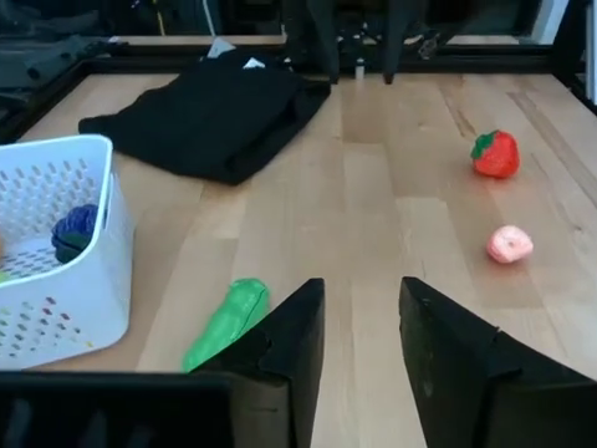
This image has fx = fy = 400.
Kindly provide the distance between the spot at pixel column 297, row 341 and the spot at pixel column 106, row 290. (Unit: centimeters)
21.2
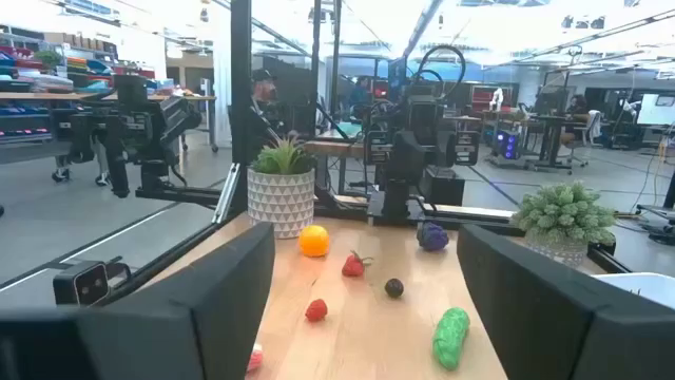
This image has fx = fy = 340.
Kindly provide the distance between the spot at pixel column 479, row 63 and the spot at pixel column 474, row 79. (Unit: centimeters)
21.7
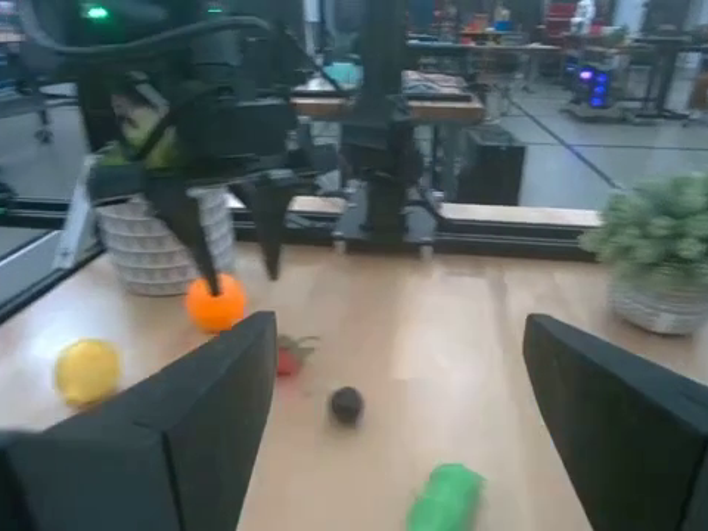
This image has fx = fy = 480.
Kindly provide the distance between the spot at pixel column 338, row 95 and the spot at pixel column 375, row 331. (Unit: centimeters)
162.6
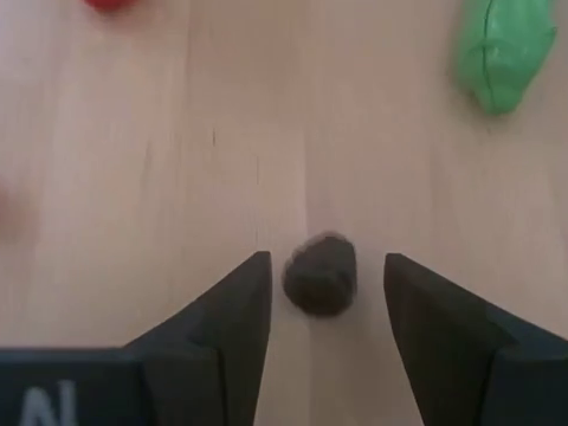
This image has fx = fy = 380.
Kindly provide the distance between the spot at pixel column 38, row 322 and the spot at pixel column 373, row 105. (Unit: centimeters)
14.3
